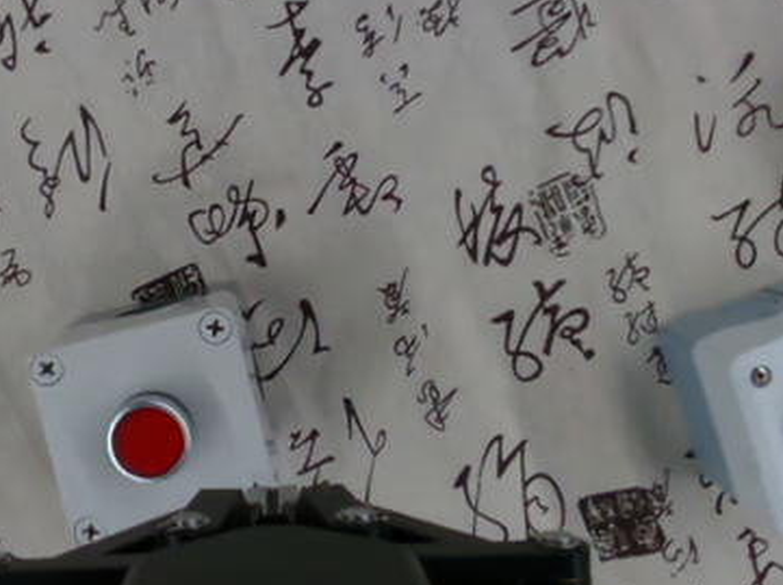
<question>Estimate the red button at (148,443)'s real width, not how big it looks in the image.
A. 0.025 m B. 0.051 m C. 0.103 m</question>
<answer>A. 0.025 m</answer>
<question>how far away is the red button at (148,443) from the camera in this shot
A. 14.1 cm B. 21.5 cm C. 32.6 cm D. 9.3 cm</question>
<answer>C. 32.6 cm</answer>
